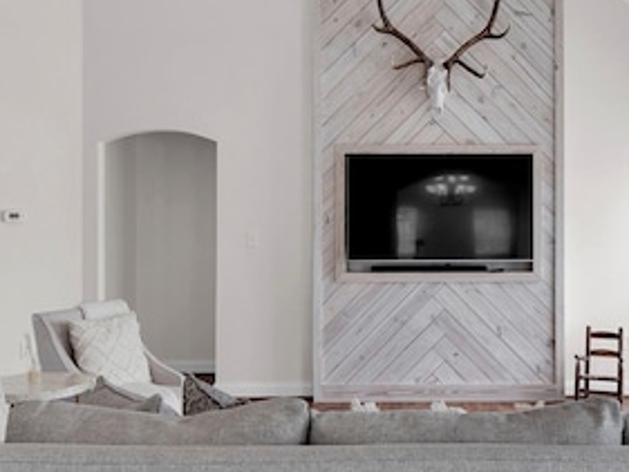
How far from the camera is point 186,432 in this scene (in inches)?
76.9

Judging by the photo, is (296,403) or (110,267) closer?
(296,403)

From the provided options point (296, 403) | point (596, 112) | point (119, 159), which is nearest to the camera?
point (296, 403)

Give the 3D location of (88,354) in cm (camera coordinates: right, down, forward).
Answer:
(-113, 60, 463)

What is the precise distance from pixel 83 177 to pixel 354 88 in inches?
83.6

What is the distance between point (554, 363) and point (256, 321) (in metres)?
2.26

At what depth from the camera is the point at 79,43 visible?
21.7 feet

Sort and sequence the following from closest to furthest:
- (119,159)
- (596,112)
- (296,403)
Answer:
(296,403), (596,112), (119,159)

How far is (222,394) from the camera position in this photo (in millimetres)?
2315

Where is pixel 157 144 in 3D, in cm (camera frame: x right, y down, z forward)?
(-132, -81, 765)

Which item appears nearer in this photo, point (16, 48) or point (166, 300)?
point (16, 48)

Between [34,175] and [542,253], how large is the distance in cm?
366

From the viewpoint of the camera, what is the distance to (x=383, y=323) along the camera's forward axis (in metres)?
6.33

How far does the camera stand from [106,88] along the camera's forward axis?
6623 mm

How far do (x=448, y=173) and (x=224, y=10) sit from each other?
2094 millimetres

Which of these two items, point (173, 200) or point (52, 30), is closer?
point (52, 30)

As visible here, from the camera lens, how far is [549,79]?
6114 millimetres

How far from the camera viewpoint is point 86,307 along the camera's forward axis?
16.2ft

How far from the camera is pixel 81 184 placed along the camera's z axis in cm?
664

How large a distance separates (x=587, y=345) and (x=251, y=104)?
3069mm

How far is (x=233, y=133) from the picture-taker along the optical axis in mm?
6524

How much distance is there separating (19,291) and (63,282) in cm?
35

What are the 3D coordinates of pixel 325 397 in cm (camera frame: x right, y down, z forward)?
(10, 119, 639)
